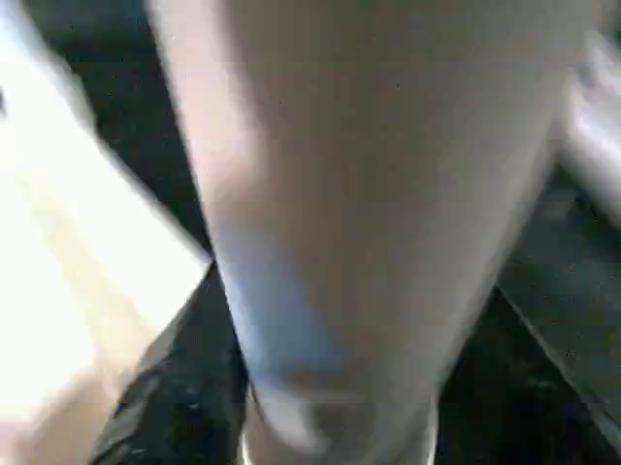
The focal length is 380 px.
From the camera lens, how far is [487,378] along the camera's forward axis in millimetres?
67

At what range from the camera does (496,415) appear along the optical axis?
0.07 meters

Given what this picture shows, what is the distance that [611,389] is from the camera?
0.553 feet

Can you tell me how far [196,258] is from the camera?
0.22m

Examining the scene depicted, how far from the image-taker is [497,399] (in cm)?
6.5

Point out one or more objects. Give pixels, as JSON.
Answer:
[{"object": "leaning leg", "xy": [368, 193]}]

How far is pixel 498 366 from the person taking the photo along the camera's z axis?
65mm

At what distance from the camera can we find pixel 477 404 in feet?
0.23

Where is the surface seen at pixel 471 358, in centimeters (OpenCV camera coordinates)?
(3.0, 2.2, 7.0)

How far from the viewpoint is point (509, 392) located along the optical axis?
0.207ft

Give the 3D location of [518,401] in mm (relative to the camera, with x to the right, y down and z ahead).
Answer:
(34, 27, 62)

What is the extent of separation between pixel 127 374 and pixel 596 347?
0.727 feet
